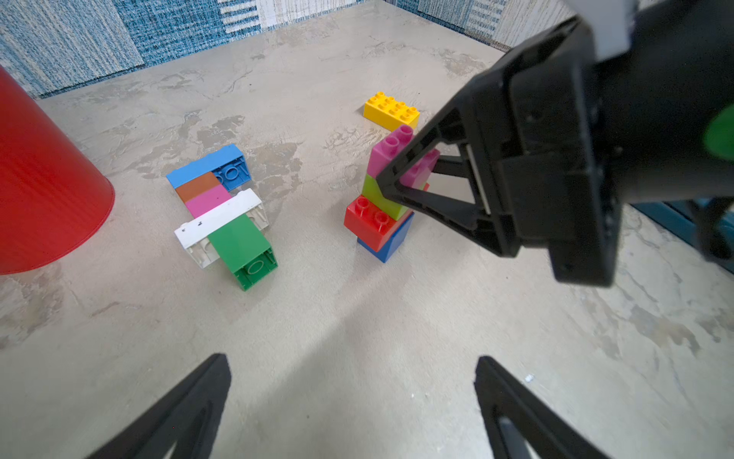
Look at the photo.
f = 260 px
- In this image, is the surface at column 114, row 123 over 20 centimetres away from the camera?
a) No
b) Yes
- b)
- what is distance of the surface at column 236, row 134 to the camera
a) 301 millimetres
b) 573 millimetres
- a)
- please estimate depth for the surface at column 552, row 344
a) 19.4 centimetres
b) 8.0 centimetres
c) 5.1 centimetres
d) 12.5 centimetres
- a)
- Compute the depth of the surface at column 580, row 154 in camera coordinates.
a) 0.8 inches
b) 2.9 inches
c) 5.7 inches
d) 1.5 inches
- b)
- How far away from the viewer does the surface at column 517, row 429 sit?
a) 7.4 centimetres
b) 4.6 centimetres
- a)
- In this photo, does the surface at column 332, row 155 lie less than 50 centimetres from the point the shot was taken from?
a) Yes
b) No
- a)
